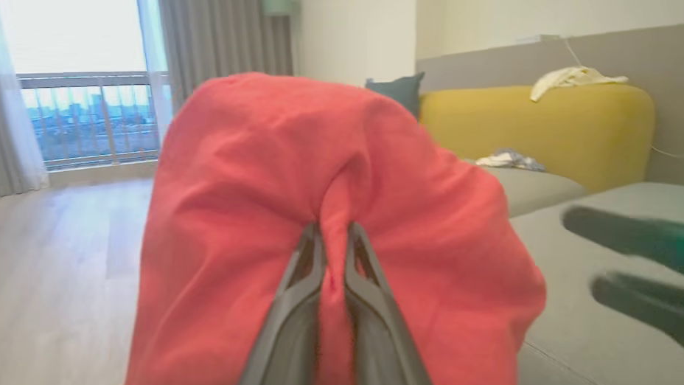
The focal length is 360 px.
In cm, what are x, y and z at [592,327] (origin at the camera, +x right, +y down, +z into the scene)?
(30.7, 16.7, 43.6)

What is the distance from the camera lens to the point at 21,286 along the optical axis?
1353 mm

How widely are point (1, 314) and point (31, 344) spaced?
0.29m

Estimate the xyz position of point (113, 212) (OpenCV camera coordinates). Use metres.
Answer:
(-1.451, 0.124, 2.281)

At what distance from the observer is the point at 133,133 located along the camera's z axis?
3468 millimetres

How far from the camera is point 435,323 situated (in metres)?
0.10

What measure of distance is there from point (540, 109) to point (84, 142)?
3646 millimetres

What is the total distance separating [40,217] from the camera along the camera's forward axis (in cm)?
221.5

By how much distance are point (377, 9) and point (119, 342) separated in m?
2.62

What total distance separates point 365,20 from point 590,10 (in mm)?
1575

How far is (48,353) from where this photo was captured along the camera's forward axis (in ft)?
3.19

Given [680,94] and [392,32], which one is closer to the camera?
[680,94]

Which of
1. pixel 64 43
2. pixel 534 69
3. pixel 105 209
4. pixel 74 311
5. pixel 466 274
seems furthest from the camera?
pixel 64 43

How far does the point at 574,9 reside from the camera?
1814mm

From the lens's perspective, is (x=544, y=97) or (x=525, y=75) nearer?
(x=544, y=97)

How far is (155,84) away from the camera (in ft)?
11.26

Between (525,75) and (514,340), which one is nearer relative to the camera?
(514,340)

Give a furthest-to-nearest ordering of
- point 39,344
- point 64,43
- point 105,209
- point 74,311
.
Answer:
point 64,43, point 105,209, point 74,311, point 39,344

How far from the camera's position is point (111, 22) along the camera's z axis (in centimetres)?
316.8

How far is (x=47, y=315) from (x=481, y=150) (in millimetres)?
1791

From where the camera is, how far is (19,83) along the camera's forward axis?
289.4 cm

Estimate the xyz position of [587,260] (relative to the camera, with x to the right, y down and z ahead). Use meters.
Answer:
(0.395, 0.110, 0.575)

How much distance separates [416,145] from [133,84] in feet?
13.02
